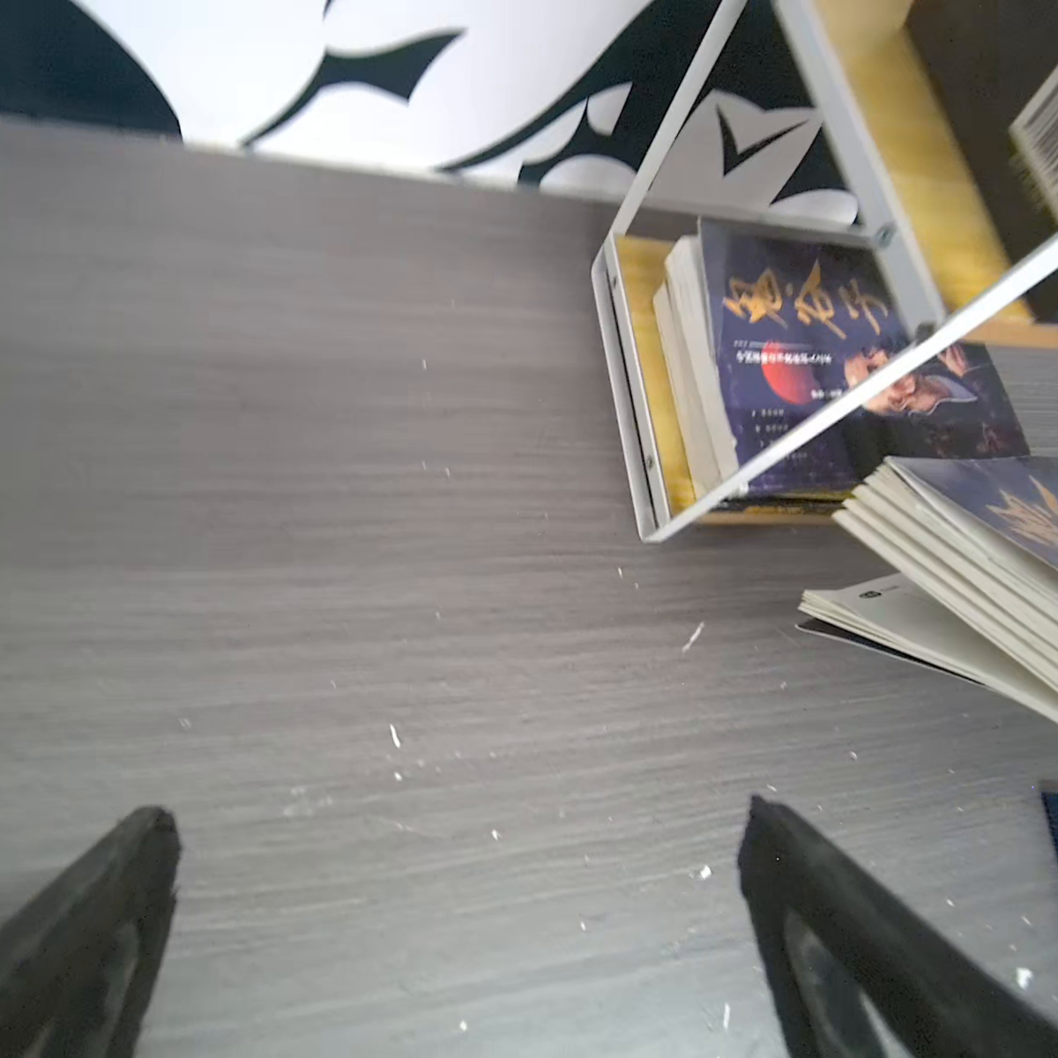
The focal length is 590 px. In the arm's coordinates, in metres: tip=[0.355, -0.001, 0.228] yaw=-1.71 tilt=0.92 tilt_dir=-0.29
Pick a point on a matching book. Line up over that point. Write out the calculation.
Matching book: at (798, 350)
Spot straight below the gripper: (363, 820)
Gap right in the image: about 0.225 m
Gap up in the image: about 0.224 m
Image right, in the arm's axes = (cos(yaw), sin(yaw)) = (cos(-1.71), sin(-1.71)) = (-0.139, -0.990)
Image up, in the arm's axes = (-sin(yaw), cos(yaw)) = (0.990, -0.139)
Move = gap right * image right + gap up * image up = 0.225 * (-0.139, -0.990) + 0.224 * (0.990, -0.139) = (0.190, -0.254) m
Target = tip + move = (0.355, -0.001) + (0.190, -0.254) = (0.545, -0.255) m
Length of the move = sqrt(0.190^2 + (-0.254)^2) = 0.317 m
Already lined up (within 0.02 m)? 0.317 >= 0.02, so no
